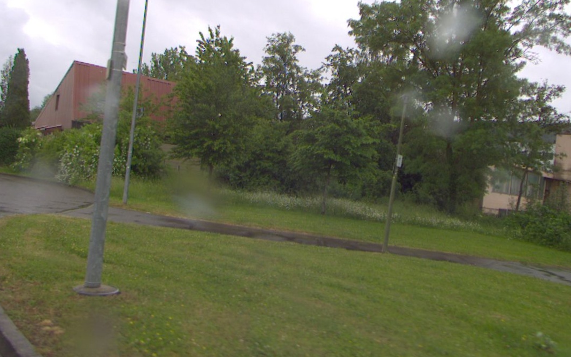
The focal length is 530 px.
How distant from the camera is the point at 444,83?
89.3ft

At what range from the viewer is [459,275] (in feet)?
36.9

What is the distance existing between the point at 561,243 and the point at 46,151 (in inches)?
1059

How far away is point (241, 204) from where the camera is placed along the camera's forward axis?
2382 centimetres

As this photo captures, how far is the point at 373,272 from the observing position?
32.8ft

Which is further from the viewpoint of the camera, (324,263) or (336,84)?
(336,84)

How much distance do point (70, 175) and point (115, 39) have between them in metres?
24.1

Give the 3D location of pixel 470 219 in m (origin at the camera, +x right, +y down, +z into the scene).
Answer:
(10.63, 2.29, 30.33)

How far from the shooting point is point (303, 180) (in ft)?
95.5

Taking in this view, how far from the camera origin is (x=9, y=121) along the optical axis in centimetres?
3398

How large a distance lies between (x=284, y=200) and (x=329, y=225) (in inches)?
230

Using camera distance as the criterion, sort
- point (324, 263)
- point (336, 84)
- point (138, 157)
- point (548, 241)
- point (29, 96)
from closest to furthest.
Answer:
point (324, 263) < point (548, 241) < point (138, 157) < point (29, 96) < point (336, 84)

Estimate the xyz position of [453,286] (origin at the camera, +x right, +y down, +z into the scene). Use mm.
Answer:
(3023, 1873, 9514)

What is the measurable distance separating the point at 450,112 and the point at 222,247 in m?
24.6

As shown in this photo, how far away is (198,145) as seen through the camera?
23.6m

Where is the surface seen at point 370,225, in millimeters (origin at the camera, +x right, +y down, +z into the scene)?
(3530, 1877, 22035)

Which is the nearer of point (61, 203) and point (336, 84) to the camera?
point (61, 203)

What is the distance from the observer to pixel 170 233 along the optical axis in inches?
488

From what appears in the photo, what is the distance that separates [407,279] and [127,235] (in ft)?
18.0

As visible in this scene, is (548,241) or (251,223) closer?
(251,223)

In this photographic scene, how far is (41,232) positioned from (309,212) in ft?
52.2

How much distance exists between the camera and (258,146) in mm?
29476

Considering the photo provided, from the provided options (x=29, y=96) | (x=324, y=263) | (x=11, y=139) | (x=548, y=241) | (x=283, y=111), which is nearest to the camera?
(x=324, y=263)
